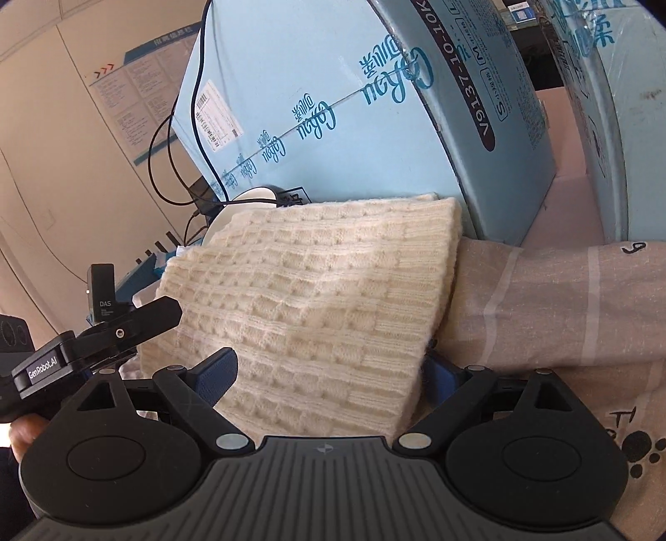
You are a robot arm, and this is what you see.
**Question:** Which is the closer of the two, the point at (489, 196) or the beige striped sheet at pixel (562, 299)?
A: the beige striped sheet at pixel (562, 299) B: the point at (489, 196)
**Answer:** A: the beige striped sheet at pixel (562, 299)

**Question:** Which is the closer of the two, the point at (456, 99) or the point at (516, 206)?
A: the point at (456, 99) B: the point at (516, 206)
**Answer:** A: the point at (456, 99)

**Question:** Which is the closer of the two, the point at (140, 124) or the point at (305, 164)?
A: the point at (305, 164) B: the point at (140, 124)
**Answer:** A: the point at (305, 164)

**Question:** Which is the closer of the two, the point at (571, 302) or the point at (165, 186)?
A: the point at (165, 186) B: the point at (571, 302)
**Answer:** B: the point at (571, 302)

